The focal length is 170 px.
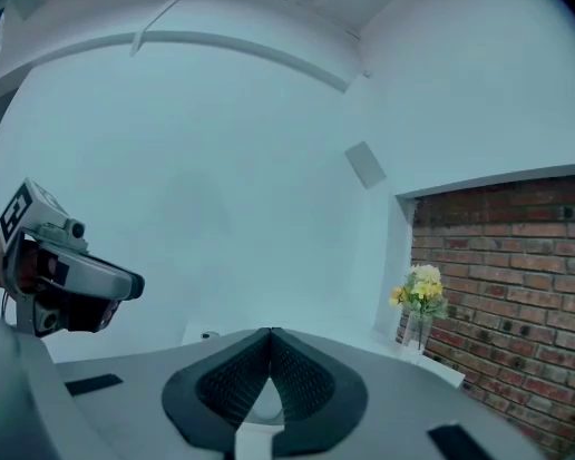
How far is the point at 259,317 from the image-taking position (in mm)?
631

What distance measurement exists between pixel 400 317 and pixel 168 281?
1.089m

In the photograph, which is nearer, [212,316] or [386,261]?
[212,316]

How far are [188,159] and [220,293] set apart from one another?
526mm

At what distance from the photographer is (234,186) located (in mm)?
622

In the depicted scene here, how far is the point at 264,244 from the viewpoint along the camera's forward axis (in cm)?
65.9

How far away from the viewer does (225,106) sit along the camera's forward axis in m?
0.616

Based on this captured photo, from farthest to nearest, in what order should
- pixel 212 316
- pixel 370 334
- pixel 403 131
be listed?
pixel 403 131, pixel 370 334, pixel 212 316

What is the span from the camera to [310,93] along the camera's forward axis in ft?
2.617

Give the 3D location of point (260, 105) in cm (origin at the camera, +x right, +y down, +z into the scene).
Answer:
(-11.5, -58.0, 67.9)

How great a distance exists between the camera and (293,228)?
0.713 meters

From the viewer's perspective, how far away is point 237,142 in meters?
0.633

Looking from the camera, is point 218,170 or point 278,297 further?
point 278,297

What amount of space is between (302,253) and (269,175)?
360 mm

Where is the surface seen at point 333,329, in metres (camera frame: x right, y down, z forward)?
(0.209, 0.429, 0.657)

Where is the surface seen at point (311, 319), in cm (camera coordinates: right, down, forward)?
(11.9, 41.8, 73.1)

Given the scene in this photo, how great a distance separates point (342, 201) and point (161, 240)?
2.673 feet

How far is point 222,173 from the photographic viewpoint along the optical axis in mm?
604

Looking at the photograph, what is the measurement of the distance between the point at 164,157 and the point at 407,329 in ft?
3.278

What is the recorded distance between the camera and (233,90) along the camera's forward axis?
0.630 metres

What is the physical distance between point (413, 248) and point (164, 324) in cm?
117.8

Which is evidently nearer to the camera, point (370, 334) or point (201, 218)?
point (201, 218)

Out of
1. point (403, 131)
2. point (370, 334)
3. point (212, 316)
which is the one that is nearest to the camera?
point (212, 316)
